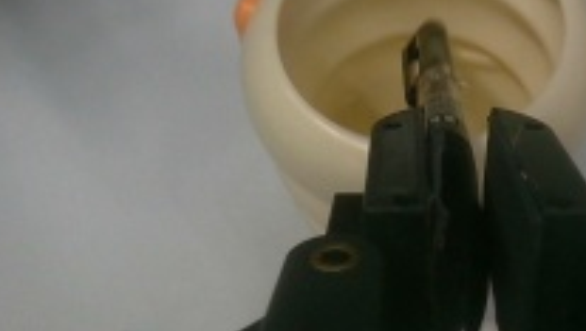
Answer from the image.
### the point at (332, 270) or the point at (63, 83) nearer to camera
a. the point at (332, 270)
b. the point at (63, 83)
a.

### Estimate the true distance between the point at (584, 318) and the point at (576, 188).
1.6 centimetres

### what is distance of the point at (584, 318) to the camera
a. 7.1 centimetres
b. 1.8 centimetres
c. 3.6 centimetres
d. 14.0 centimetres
a.

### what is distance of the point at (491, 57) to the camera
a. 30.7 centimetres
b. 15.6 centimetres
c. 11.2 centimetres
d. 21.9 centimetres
d.

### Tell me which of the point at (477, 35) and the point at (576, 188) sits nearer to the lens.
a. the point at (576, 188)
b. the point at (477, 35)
a.

